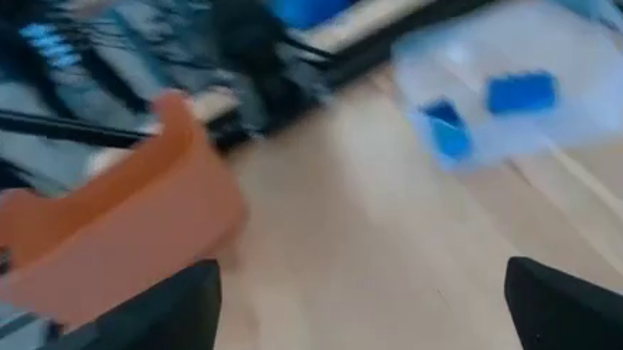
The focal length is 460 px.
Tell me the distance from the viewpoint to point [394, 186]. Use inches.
18.3 inches
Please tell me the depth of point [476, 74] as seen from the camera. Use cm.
53.0 centimeters
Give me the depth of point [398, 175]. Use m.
0.474 meters
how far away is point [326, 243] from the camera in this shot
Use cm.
45.2 centimeters
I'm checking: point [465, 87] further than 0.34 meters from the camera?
yes
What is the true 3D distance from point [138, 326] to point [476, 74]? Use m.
0.528 meters
